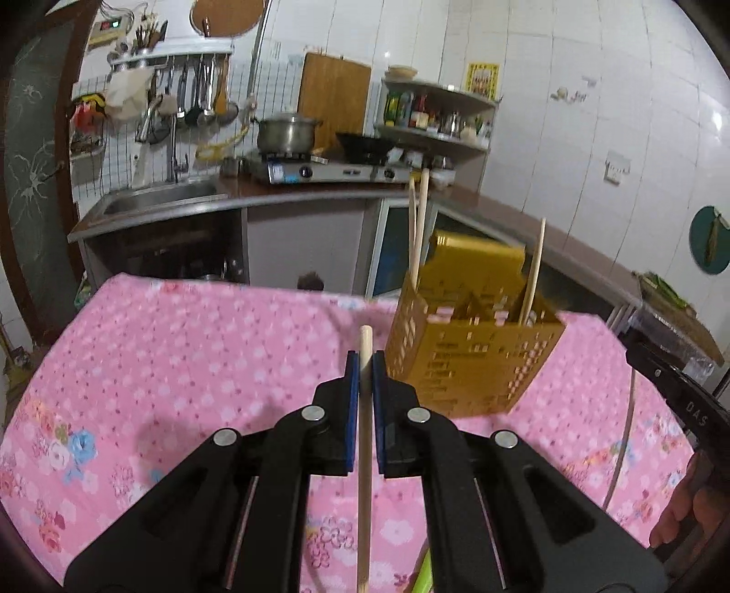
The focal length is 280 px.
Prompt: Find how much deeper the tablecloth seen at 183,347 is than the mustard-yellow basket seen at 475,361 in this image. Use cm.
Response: Roughly 6.0 cm.

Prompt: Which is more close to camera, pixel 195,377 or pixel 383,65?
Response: Pixel 195,377.

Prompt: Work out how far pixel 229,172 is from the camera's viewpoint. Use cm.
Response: Roughly 114.0 cm.

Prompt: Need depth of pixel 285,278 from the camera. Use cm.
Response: Roughly 115.6 cm.

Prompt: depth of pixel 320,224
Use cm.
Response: Roughly 113.1 cm.

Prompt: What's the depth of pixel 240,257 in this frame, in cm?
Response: Roughly 95.1 cm.

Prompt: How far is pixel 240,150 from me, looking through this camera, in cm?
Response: Roughly 118.0 cm.

